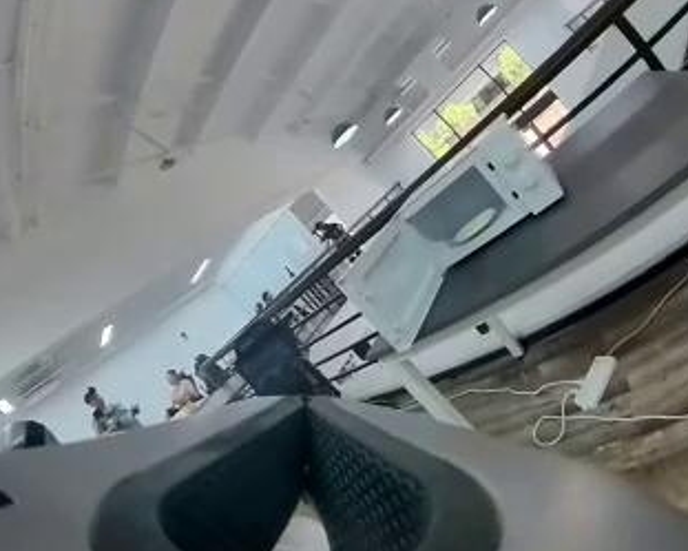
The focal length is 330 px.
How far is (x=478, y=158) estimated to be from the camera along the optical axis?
874 millimetres

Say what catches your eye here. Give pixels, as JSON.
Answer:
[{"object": "distant microwave", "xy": [496, 189]}]

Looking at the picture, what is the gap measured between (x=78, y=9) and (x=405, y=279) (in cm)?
305.8

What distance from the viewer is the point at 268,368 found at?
7.548 ft

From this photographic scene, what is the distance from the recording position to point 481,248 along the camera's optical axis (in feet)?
3.373

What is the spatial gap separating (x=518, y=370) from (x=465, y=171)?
3.756ft

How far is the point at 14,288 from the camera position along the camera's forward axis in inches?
102.44

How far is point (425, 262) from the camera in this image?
1063 millimetres

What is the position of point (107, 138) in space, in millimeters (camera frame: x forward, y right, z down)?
(3132, -2739, -1558)

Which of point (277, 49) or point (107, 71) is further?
point (277, 49)

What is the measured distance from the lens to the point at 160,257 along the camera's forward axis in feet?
12.975

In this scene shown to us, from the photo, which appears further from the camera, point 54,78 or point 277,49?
point 277,49

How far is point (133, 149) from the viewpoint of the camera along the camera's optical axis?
3.524 m

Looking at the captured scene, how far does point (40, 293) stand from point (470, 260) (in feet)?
13.313

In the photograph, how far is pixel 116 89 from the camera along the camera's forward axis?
2669 mm

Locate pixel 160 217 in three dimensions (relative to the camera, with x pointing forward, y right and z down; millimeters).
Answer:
(4114, -2494, -752)

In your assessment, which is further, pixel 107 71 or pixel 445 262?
pixel 107 71

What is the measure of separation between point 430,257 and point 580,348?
0.922m
